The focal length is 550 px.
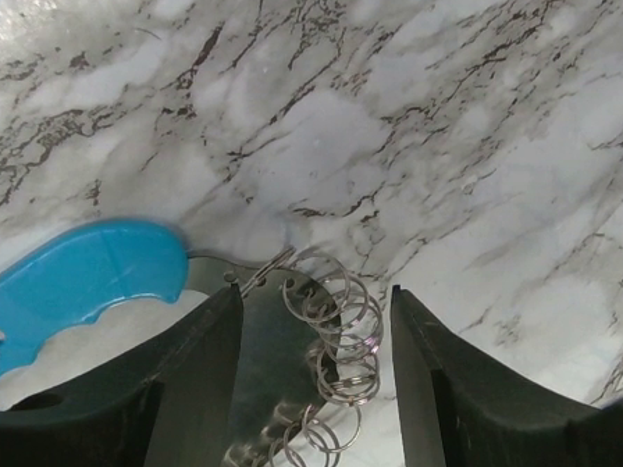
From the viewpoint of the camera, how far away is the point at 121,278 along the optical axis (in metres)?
0.166

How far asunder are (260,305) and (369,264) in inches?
1.58

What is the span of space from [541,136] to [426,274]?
0.063m

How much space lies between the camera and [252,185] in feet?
0.549

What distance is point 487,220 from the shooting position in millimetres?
196

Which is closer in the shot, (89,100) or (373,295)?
(89,100)

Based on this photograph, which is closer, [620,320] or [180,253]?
[180,253]

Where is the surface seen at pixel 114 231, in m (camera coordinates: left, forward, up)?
(0.056, 0.159, 0.001)

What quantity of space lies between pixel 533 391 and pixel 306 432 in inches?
6.11

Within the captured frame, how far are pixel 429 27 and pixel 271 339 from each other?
11.5 cm

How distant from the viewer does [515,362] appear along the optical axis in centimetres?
23.4

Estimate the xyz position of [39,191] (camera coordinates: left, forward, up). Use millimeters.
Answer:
(74, 152, 12)

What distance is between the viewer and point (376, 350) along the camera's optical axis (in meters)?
0.210

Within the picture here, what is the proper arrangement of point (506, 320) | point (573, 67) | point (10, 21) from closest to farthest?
point (10, 21), point (573, 67), point (506, 320)

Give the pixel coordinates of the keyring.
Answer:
[324, 359]

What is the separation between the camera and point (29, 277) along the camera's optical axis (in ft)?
0.524

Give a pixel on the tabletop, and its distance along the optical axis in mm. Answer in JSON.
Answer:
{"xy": [544, 103], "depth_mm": 180}

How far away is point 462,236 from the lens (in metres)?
0.196

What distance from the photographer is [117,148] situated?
153 millimetres
